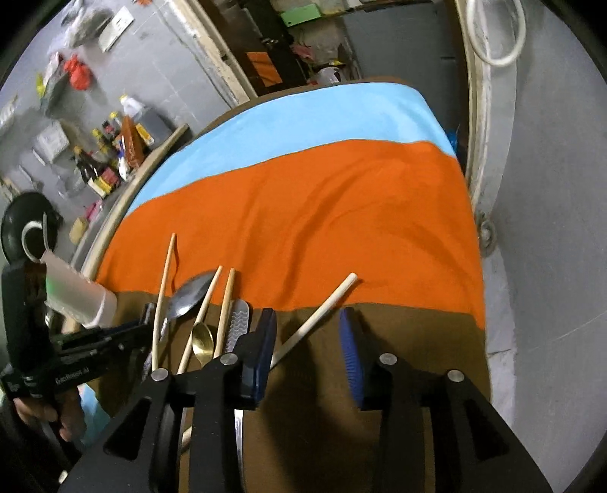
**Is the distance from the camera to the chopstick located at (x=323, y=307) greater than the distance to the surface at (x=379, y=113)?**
nope

